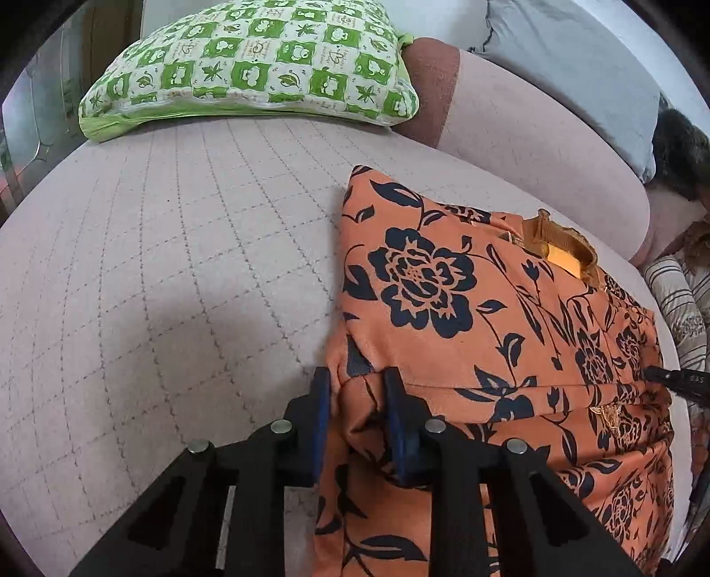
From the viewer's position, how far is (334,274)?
0.167 metres

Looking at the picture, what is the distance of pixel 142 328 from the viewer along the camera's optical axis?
4.52 inches

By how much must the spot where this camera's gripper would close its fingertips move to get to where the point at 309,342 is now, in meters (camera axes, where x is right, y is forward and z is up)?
(-0.022, 0.006, 0.015)

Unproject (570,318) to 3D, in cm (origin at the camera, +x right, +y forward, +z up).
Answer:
(17.9, 17.4, -1.2)

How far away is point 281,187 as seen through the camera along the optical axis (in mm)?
210

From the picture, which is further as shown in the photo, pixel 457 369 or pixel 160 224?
pixel 160 224

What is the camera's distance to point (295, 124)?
0.295m

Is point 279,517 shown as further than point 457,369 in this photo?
No

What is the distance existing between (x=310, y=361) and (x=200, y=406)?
0.190ft

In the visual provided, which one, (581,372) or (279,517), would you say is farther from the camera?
(581,372)

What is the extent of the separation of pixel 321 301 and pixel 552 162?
0.513m

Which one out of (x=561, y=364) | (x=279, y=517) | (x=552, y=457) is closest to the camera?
(x=279, y=517)

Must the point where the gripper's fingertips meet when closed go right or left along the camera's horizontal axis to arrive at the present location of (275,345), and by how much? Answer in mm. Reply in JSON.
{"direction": "left", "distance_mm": 39}

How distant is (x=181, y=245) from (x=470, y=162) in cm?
45.8

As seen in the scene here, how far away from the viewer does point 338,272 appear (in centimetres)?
16.9

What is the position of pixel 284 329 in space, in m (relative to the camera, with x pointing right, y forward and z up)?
(-0.036, 0.137, -0.014)

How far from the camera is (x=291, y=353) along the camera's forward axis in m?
0.130

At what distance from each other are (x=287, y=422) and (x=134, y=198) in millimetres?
235

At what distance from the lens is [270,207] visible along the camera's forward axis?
0.630 ft

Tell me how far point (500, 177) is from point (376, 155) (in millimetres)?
273

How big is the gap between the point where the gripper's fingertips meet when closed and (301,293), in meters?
0.055

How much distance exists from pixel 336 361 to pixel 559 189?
1.798ft

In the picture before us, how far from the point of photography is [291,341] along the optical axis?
13.4 cm

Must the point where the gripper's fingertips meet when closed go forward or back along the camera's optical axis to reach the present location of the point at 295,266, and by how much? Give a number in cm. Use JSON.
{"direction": "forward", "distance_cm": 3.3}

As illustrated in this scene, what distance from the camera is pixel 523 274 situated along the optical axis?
185mm

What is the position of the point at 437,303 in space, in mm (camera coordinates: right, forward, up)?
(46, 146, 0)

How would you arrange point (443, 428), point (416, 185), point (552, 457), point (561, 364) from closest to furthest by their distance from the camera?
1. point (443, 428)
2. point (552, 457)
3. point (561, 364)
4. point (416, 185)
